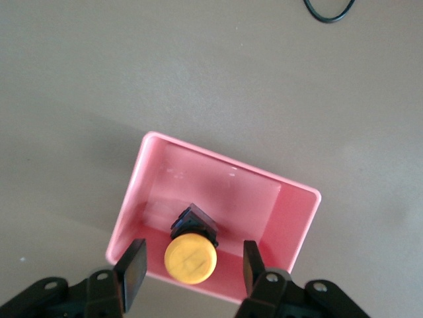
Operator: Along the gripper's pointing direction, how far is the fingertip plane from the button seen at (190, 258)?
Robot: I'd say 23 millimetres.
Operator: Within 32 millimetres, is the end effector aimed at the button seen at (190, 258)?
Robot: yes
